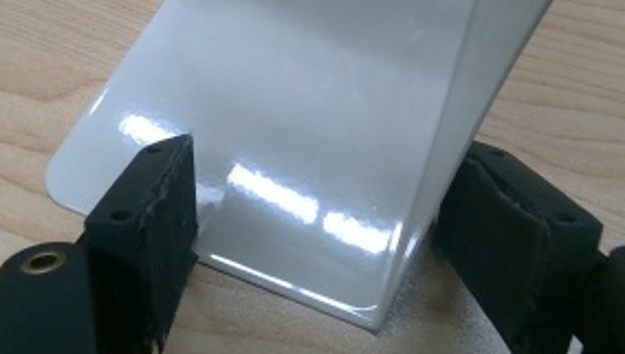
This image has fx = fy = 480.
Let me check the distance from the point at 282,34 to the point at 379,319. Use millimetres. approx. 82 millimetres
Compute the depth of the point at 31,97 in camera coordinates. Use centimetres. approx. 12.2 centimetres
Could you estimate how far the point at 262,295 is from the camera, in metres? approx. 0.103 metres
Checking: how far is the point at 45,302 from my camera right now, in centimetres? approx. 5.4 centimetres
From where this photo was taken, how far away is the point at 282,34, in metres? approx. 0.136 metres
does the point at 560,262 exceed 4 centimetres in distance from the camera yes
